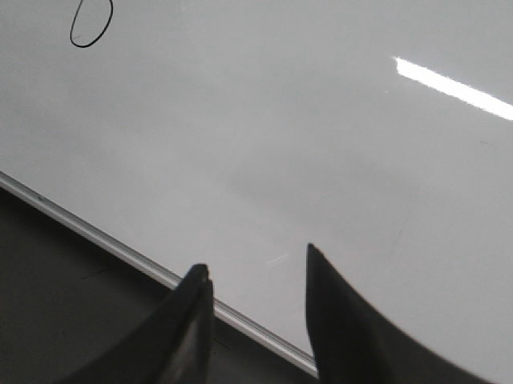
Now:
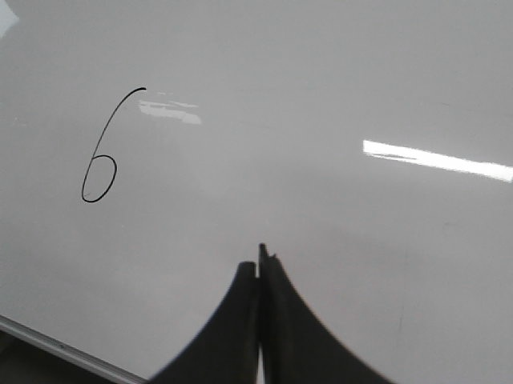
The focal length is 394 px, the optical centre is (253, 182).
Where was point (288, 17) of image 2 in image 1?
out of view
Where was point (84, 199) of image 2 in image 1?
[73, 42]
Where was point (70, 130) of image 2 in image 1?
out of view
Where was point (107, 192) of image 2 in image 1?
[99, 38]
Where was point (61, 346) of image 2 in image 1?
[37, 198]
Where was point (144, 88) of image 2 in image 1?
out of view
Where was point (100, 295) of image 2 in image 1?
[83, 153]
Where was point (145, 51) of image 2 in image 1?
out of view
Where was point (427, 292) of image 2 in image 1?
[434, 211]
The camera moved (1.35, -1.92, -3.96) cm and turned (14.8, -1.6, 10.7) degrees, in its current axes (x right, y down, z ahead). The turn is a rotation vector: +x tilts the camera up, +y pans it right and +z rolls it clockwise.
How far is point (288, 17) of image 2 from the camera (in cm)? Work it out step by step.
In image 1: out of view, so can't triangulate
Depth by eye: about 37.6 cm
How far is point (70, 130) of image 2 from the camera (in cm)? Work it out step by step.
In image 1: out of view, so can't triangulate
Depth by eye: about 46.9 cm
